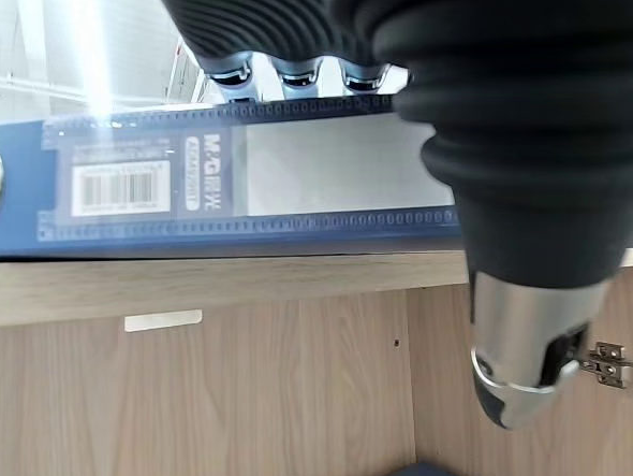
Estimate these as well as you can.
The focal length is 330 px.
Hey, which is nearer the camera, the point at (477,261) or the point at (124,247)?
the point at (477,261)
does the camera sit more than 20 centimetres from the point at (124,123)
no
In this image, which is closer: the point at (225,179) or the point at (535,273)?
the point at (535,273)
If I'm looking through this camera, how far away is the point at (462,205)? Round it. Write numbers in words.
six centimetres
